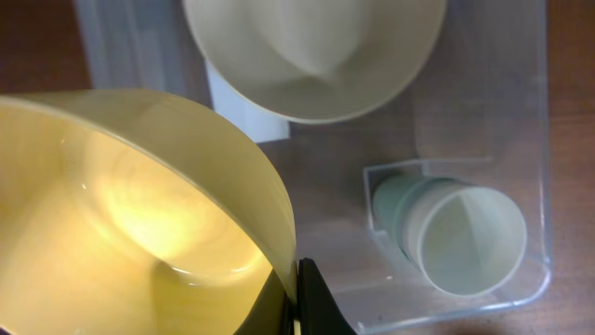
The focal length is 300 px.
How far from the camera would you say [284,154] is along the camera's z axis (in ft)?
1.044

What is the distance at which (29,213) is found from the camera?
4.65 inches

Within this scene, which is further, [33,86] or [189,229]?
[33,86]

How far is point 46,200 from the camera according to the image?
0.123 m

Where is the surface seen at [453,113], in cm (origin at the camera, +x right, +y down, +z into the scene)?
(16.9, -6.1, 32.9)

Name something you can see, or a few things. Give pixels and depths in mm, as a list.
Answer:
- cream bowl (316, 51): 288 mm
- yellow bowl (121, 214): 137 mm
- cups (465, 237): 203 mm

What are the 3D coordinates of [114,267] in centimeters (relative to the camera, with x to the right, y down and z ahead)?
(-8.5, 4.6, 13.7)

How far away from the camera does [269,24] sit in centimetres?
28.0

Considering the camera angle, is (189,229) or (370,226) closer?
(189,229)

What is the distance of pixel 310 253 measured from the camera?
333 millimetres

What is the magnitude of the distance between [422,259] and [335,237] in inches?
5.43

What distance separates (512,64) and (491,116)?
0.200 ft

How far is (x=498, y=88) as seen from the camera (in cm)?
33.1

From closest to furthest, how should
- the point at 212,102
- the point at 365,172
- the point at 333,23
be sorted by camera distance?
1. the point at 333,23
2. the point at 212,102
3. the point at 365,172

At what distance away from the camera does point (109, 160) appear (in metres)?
0.126

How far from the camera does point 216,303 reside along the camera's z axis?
0.458 ft

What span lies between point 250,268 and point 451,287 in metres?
0.147

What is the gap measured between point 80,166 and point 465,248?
0.747 ft
